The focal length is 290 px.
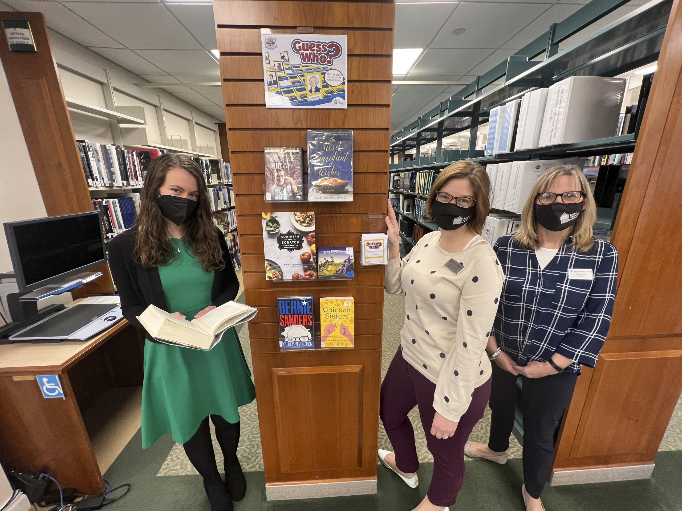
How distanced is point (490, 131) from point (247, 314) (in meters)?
2.39

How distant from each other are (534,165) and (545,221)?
84 cm

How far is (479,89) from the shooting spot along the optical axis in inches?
131

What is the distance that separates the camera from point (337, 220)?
1152mm

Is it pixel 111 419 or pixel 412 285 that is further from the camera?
pixel 111 419

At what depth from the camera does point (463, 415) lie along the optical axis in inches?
44.9

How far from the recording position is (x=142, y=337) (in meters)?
2.32

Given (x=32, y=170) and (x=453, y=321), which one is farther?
(x=32, y=170)

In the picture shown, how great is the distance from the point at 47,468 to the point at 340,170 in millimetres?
2141

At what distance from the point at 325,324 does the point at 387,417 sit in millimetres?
635

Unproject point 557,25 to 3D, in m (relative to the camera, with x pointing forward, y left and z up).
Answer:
(1.93, -1.44, 1.52)

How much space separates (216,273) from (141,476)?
145 centimetres

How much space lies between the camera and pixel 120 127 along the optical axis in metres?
3.45

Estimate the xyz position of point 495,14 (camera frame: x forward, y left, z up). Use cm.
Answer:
(299, -158, 248)

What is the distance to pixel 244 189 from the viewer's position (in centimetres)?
109

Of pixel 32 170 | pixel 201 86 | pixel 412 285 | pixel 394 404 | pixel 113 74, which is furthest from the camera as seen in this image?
pixel 201 86

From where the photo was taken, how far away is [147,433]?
4.25 ft

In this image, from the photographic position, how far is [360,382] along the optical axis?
4.53 ft

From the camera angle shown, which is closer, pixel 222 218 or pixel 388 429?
pixel 388 429

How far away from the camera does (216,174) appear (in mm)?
5449

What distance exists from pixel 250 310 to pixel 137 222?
61 cm

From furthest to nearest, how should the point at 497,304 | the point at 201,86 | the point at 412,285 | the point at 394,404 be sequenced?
the point at 201,86 > the point at 394,404 > the point at 412,285 > the point at 497,304

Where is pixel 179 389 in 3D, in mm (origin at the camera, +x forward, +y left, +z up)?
(1254, 694, -577)
